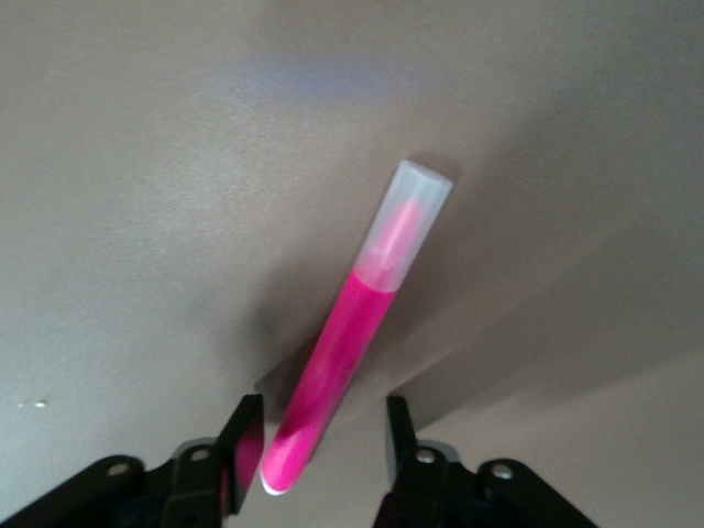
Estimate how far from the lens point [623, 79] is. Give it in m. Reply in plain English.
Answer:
I'd estimate 0.109 m.
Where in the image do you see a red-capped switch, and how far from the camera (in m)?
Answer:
I don't see a red-capped switch.
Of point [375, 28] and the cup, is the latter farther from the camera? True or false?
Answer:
I can't find the cup in this picture.
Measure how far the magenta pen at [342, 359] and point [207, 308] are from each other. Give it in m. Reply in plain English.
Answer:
I'd say 0.049 m.
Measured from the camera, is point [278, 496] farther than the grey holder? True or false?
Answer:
This photo doesn't show any grey holder.
